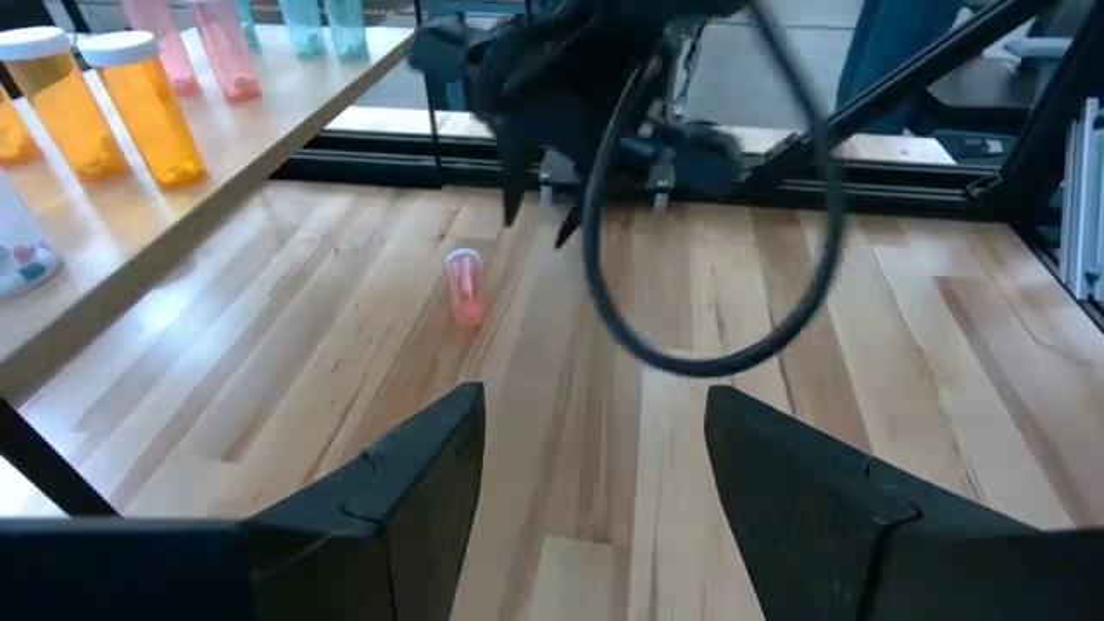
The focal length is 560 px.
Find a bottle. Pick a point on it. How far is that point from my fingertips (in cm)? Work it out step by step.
Where the fingertips would meet: at (607, 413), depth ≈ 11.0 cm
Bottle: at (121, 52), depth ≈ 22.2 cm
Forward = object depth - fingertip depth = 22.2 - 11.0 = 11.2 cm
Right of the fingertips ≈ -18.5 cm
Down from the fingertips ≈ -12.5 cm
Total distance = √(forward² + right² + down²) = √(11.2² + (-18.5)² + (-12.5)²) = 25.0 cm
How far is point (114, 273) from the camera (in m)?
0.21
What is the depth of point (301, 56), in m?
0.42
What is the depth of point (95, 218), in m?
0.24
